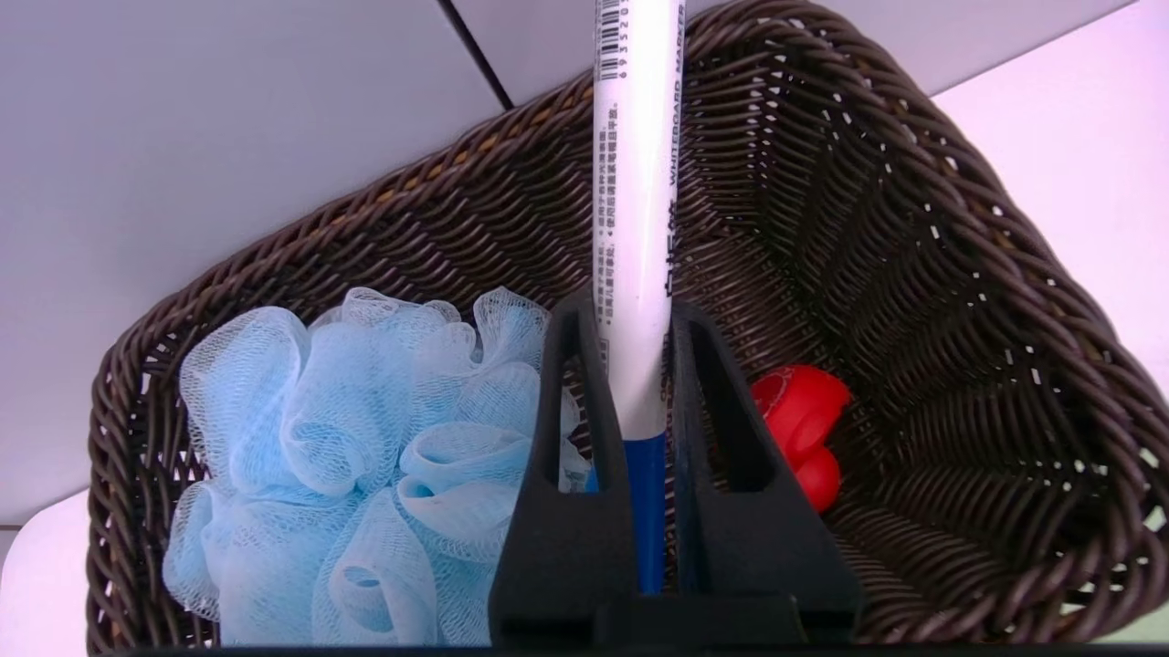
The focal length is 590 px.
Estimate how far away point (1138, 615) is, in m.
0.121
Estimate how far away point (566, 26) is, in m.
0.186
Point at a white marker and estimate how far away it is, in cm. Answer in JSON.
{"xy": [636, 182], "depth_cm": 10.1}
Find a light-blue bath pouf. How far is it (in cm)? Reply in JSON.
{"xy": [348, 439], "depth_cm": 16.4}
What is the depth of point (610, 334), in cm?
10.8
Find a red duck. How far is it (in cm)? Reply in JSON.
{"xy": [803, 419], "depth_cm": 19.1}
